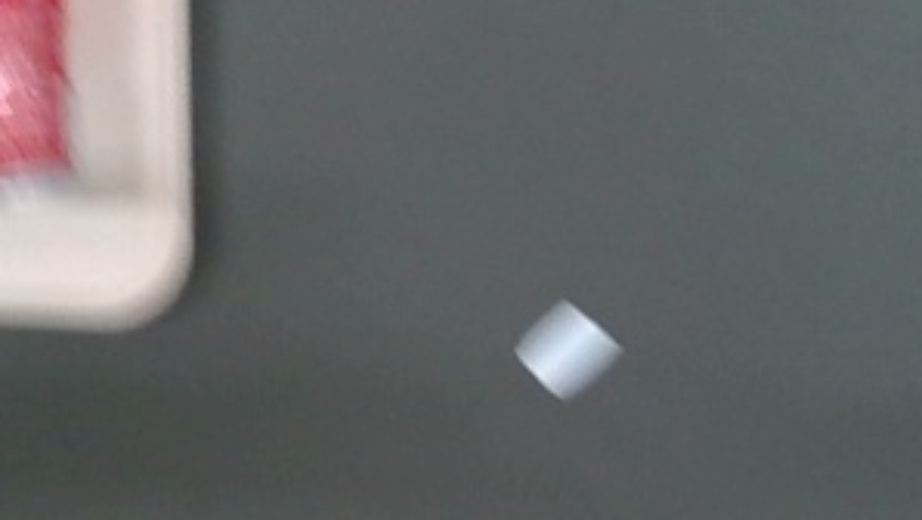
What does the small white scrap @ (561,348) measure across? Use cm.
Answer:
Something like 3.2cm.
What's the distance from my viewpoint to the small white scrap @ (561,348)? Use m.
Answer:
About 0.438m from the camera.
